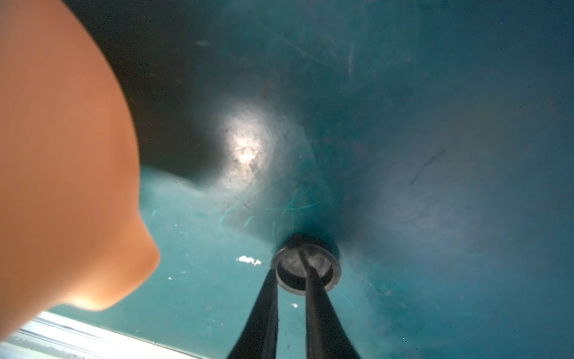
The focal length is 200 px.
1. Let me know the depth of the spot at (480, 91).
Approx. 6.8 cm
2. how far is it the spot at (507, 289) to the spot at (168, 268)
Approx. 18.3 cm
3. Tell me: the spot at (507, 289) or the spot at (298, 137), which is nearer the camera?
The spot at (298, 137)
